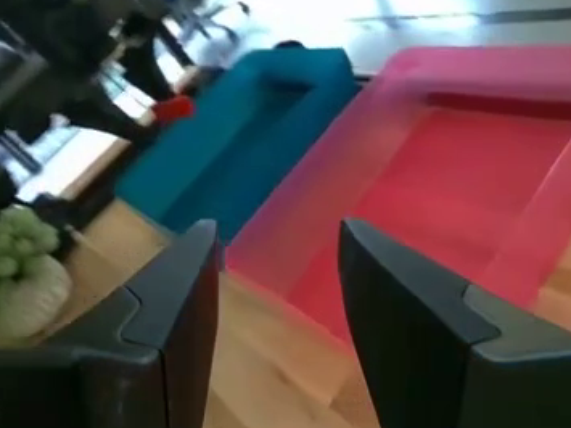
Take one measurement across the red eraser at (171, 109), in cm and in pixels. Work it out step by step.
Physical span: about 4.2 cm
Endpoints: (155, 116), (192, 102)
Span in pixels = sqrt((192 - 155)^2 + (116 - 102)^2) = 40 px
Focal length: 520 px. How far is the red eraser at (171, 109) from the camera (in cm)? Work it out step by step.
Depth = focal length * physical span / span in pixels = 520 * 4.2 / 40 = 54.6 cm
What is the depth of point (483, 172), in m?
0.40
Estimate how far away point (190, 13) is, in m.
3.67
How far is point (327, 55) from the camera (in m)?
0.55
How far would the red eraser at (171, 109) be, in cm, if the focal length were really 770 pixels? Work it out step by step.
Depth = focal length * physical span / span in pixels = 770 * 4.2 / 40 = 80.8 cm
